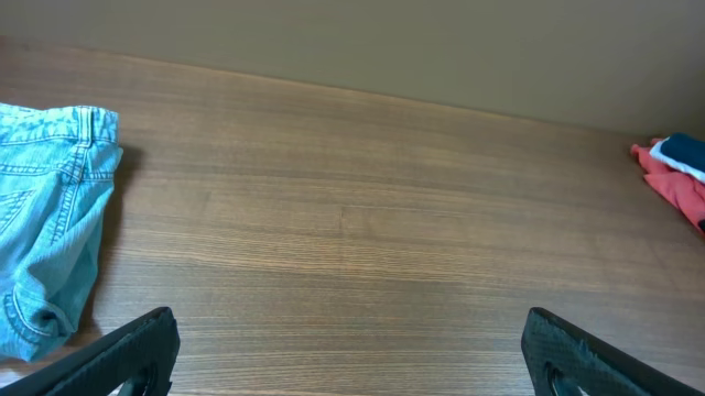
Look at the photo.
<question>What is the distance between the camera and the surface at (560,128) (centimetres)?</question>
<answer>Roughly 71.9 cm.</answer>
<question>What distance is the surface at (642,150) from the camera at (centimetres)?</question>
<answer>Roughly 69.8 cm.</answer>
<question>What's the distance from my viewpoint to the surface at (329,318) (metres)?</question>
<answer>Roughly 0.363 m.</answer>
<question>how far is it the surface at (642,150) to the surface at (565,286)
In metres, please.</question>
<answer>Roughly 0.440 m.</answer>
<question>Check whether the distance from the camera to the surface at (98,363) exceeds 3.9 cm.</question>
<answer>Yes.</answer>
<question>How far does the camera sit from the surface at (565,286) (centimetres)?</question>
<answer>Roughly 45.4 cm.</answer>
